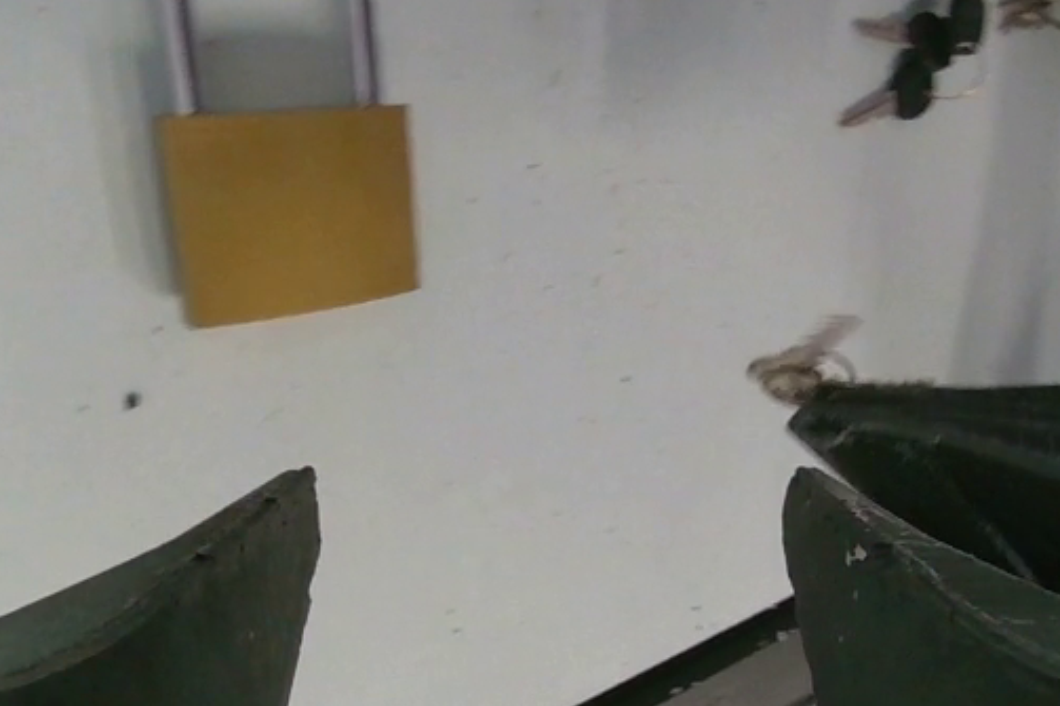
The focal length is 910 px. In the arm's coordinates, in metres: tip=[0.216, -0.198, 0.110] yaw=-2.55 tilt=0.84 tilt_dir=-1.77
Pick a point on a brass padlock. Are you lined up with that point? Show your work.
Brass padlock: at (289, 211)
Spot straight below the gripper: (295, 349)
Gap right in the picture ≈ -0.005 m
Gap up in the picture ≈ 0.036 m
Picture right, in the arm's axes = (cos(yaw), sin(yaw)) = (cos(-2.55), sin(-2.55)) = (-0.830, -0.558)
Picture up, in the arm's axes = (-sin(yaw), cos(yaw)) = (0.558, -0.830)
Move = gap right × picture right + gap up × picture up = -0.005 × (-0.830, -0.558) + 0.036 × (0.558, -0.830) = (0.024, -0.027) m
Goal = tip + move = (0.216, -0.198) + (0.024, -0.027) = (0.240, -0.225) m
Distance to move = √(0.024² + (-0.027)²) = 0.036 m
Lined up (within 0.02 m)? 0.036 ≥ 0.02, so no
